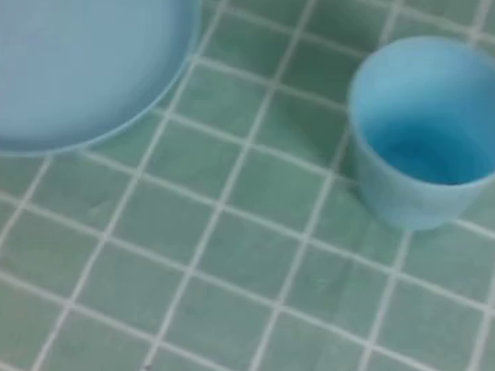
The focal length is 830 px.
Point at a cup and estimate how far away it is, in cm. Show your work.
Location: (435, 108)
Opposite edges: (436, 37), (436, 226)
Span in pixels = 226 − 37 = 189 px
True span ≈ 9.8 cm
Distance from the camera = focal length × true span ÷ span in pixels = 830 × 9.8 ÷ 189 = 43.0 cm
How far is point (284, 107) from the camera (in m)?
0.483
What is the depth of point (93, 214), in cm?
44.8
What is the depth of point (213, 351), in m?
0.415
